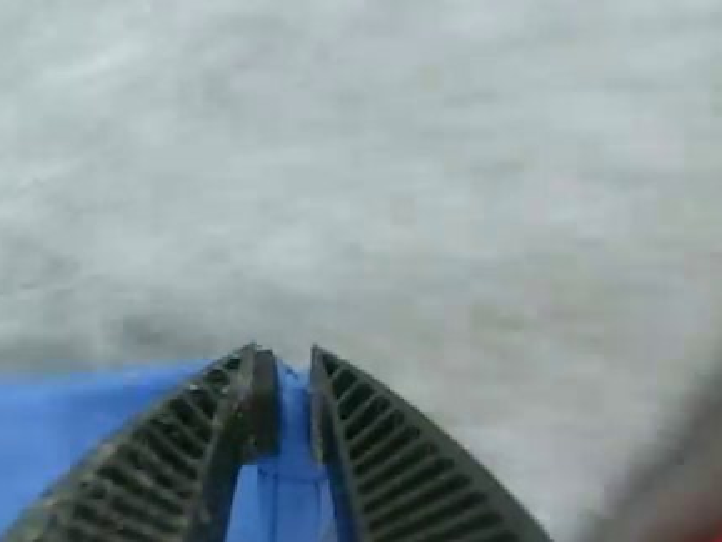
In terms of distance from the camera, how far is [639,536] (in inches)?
7.79

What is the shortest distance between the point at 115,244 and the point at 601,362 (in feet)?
0.398

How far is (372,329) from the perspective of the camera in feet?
0.604

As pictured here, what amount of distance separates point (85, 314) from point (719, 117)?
153 mm

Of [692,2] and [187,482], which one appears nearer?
[187,482]

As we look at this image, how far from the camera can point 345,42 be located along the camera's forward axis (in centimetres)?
16.4

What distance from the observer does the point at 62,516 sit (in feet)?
0.291

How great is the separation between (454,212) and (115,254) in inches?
3.11

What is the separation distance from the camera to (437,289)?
0.599 feet

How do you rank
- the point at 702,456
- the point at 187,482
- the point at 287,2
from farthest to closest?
the point at 702,456
the point at 287,2
the point at 187,482

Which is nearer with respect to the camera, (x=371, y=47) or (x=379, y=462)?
(x=379, y=462)

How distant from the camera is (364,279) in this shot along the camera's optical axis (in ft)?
0.591

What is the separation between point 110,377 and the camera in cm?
17.2

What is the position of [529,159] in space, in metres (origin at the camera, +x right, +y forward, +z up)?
(0.039, 0.176, 0.026)

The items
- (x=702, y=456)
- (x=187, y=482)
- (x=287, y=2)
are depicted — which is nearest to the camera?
(x=187, y=482)

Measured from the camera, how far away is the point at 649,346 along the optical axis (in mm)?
192

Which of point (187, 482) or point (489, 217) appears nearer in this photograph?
point (187, 482)

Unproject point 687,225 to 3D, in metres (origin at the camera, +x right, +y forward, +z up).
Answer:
(0.077, 0.184, 0.011)

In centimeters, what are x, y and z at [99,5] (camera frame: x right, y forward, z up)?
(-5.5, 15.8, 5.6)

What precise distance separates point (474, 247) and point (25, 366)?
110mm

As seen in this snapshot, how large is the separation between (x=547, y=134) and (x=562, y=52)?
0.018 metres

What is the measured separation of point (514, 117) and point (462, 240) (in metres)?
0.030

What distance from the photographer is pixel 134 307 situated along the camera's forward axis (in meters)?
0.177
